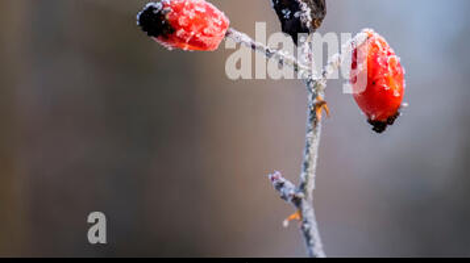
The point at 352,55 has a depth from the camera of 137 millimetres.
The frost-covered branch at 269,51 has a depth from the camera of 126 millimetres.
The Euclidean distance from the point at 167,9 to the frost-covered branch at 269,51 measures 21 millimetres.
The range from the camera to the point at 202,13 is 127 millimetres.
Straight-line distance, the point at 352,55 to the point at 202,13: 33 millimetres.
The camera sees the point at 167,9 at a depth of 126 millimetres.
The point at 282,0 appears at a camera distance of 128 millimetres.
